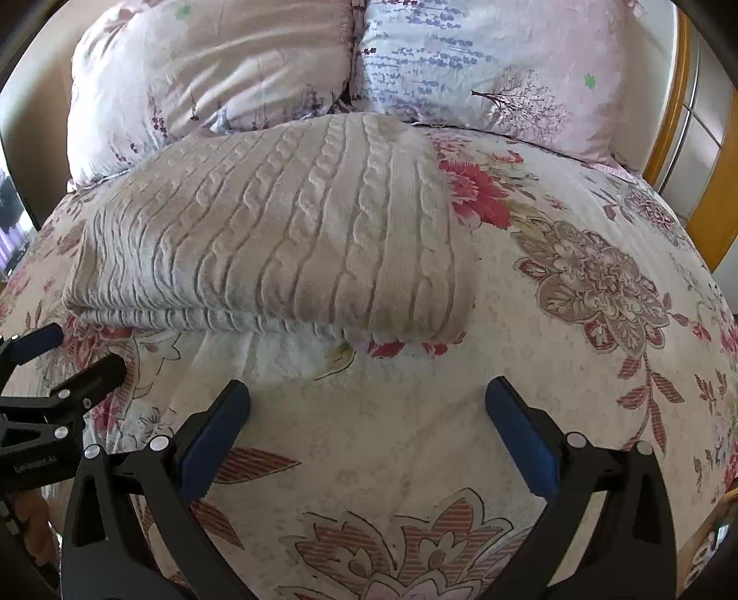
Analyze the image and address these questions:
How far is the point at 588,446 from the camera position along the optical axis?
0.181ft

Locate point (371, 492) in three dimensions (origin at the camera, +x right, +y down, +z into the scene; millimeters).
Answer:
(1, 68, 84)

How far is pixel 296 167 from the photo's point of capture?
5.47 inches

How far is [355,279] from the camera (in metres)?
0.097

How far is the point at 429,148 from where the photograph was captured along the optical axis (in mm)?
158

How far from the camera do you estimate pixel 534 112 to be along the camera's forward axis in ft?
0.856

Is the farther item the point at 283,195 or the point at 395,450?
the point at 283,195

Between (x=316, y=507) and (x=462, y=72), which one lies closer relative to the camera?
(x=316, y=507)

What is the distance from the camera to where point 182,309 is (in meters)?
0.119

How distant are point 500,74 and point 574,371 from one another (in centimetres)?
33.9

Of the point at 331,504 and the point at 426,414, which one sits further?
the point at 426,414

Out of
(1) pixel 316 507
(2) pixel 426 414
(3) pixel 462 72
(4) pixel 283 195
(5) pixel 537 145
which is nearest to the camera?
(1) pixel 316 507

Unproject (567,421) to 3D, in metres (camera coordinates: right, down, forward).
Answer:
(0.089, 0.054, 0.095)

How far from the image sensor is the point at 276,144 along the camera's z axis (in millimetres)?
157

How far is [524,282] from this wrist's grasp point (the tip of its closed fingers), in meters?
0.101

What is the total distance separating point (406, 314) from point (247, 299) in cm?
5.7

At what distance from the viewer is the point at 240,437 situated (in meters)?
0.094

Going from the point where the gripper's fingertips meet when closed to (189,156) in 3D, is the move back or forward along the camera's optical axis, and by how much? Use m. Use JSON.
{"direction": "forward", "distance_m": 0.026}

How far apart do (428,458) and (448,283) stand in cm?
6.4

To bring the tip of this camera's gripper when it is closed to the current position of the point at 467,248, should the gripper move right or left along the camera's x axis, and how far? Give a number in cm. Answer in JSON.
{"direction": "right", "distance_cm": 3.9}

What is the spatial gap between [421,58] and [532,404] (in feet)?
1.186

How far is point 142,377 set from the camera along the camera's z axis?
0.105 meters

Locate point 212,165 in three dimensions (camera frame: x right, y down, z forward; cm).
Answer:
(-9.5, -8.2, 14.0)

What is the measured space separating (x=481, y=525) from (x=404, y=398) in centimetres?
6.1

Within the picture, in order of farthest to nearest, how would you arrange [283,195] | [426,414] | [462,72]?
[462,72]
[283,195]
[426,414]

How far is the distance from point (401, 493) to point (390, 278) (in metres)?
0.077

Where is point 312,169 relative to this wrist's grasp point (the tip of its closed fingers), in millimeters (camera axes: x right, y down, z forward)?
(-31, -106, 9)
